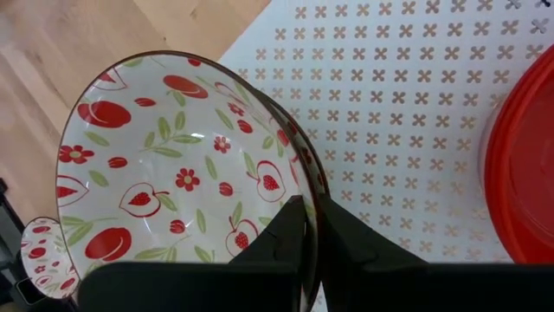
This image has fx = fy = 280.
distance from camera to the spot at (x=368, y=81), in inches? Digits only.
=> 5.9
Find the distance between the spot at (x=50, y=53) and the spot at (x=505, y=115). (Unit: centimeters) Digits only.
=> 61.8
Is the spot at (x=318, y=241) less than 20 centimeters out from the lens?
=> yep
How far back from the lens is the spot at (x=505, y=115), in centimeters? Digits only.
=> 9.5
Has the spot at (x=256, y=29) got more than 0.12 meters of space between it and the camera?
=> yep
